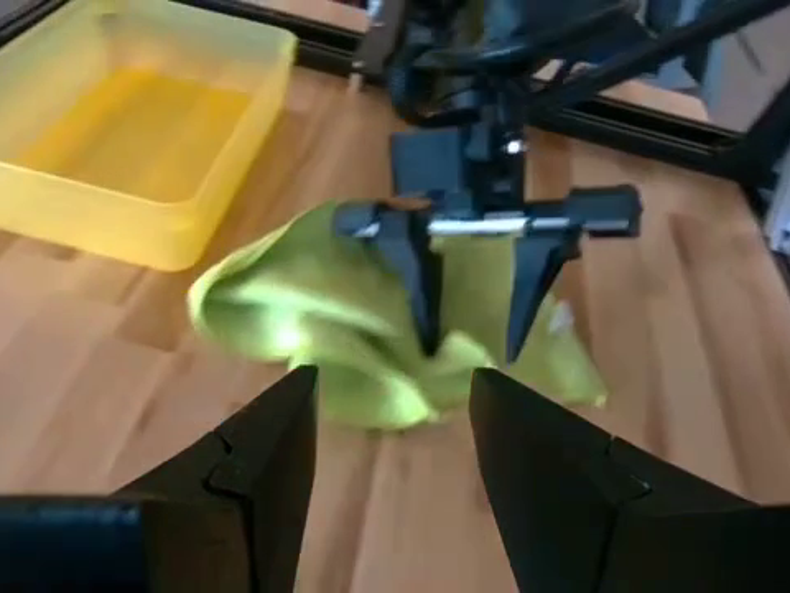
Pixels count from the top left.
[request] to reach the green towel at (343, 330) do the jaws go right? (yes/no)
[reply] No
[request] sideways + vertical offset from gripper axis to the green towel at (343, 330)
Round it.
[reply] Move 0.02 meters left and 0.06 meters down.
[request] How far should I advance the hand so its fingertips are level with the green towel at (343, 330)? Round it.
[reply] That'd be 0.17 meters.
